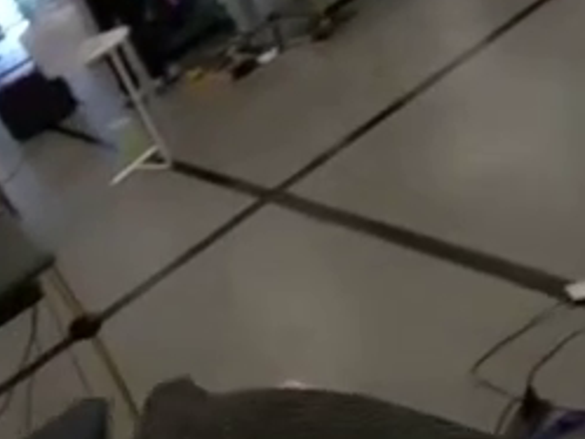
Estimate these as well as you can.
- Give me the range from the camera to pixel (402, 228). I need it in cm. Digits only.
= 258.0
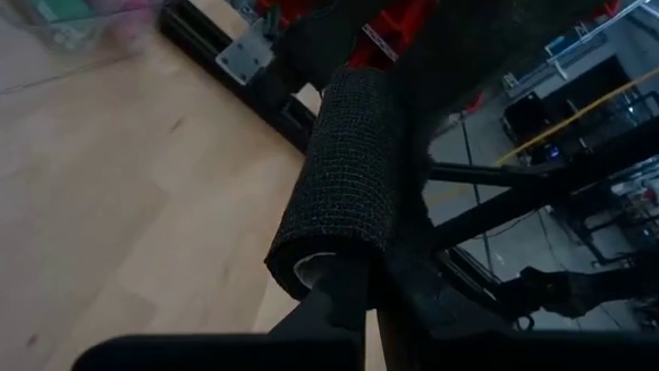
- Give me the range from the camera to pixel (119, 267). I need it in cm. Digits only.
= 29.4
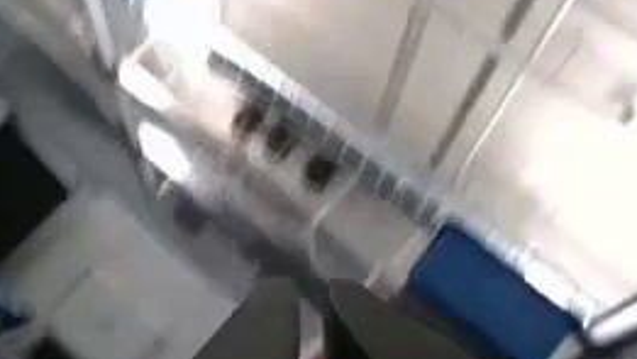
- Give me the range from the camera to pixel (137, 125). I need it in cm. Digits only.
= 587.7
